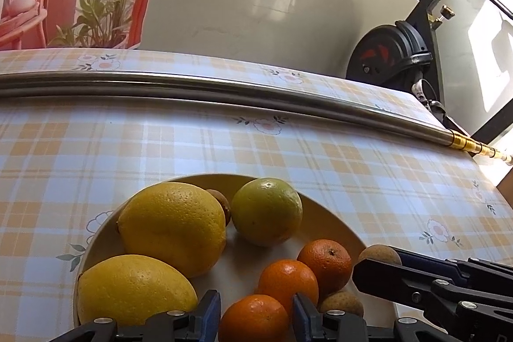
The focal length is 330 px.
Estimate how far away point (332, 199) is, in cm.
29.8
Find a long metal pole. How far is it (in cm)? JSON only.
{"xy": [216, 85], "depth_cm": 33.2}
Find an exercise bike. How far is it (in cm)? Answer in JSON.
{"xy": [402, 50], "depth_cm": 104.6}
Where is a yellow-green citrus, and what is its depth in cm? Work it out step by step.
Position in the image: (267, 211)
Edge pixels: (233, 222), (301, 200)
Span in the image = sqrt((301 - 233)^2 + (222 - 200)^2) = 71 px
Real span ≈ 4.7 cm
Distance = focal length * real span / span in the image = 330 * 4.7 / 71 = 21.8 cm
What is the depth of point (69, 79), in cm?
28.1
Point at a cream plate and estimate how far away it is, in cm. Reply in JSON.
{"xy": [331, 222], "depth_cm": 24.0}
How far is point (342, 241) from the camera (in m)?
0.236
